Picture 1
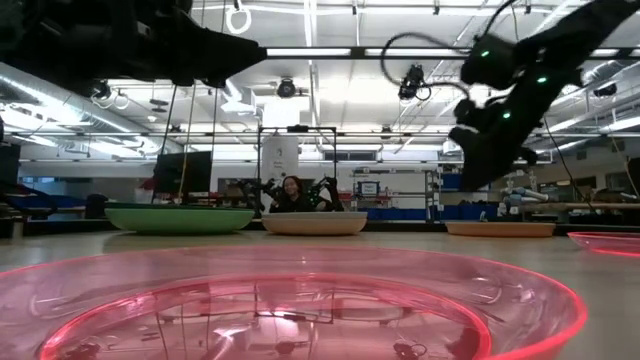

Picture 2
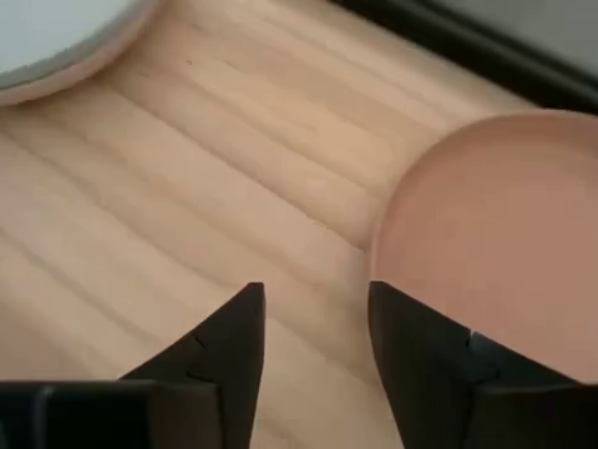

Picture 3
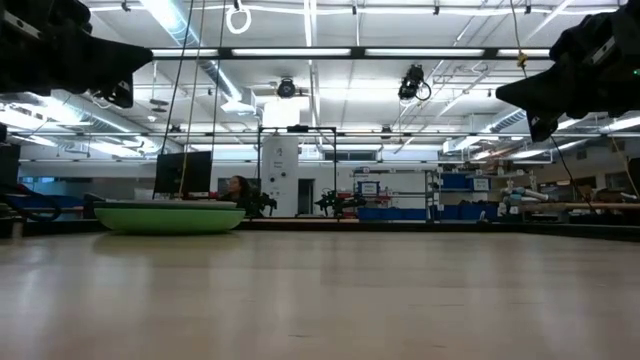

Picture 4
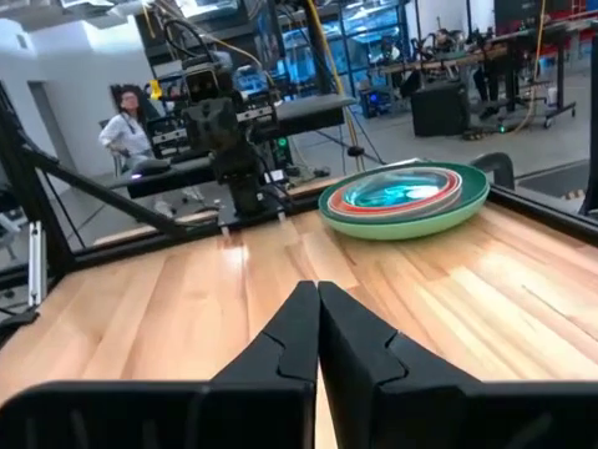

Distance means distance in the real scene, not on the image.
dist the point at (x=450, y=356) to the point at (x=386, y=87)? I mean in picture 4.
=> Around 5.050 m.
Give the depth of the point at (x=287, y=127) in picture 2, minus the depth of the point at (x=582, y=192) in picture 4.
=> -2.178 m.
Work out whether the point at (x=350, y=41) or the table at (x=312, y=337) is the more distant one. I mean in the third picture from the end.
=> The point at (x=350, y=41).
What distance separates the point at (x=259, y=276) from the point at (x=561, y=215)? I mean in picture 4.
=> Around 0.379 m.
